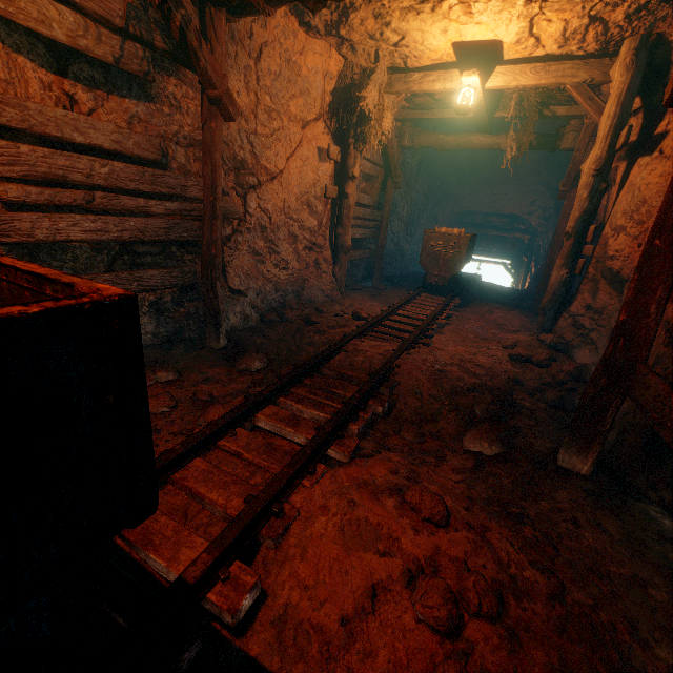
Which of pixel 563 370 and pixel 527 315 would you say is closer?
pixel 563 370

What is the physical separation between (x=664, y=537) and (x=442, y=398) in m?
1.87

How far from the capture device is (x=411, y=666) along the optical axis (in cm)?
148

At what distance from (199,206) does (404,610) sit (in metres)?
4.29

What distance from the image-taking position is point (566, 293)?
560 cm

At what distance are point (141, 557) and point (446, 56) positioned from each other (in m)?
7.73

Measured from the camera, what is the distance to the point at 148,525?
180 cm

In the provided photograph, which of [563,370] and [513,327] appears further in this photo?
[513,327]

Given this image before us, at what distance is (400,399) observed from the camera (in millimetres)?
3568

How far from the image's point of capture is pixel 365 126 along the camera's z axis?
6.44m

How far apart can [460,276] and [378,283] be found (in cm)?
239

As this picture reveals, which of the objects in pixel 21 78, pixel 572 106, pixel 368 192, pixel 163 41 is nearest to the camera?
pixel 21 78

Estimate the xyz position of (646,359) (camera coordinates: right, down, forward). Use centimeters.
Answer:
(219, 16, 238)

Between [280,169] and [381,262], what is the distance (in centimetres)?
472

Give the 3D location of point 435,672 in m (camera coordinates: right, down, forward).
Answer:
(0.41, 1.40, 1.40)

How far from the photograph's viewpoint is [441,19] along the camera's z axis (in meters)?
4.65

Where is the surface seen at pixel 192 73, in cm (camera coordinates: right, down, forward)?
(-167, -306, 391)

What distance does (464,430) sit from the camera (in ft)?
10.7

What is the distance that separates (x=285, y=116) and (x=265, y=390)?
15.9ft

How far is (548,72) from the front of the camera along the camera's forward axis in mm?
5254

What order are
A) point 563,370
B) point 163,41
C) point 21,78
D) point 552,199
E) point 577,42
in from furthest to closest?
1. point 552,199
2. point 577,42
3. point 563,370
4. point 163,41
5. point 21,78

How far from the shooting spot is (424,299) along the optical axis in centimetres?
754

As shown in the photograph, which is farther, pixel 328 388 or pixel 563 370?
pixel 563 370
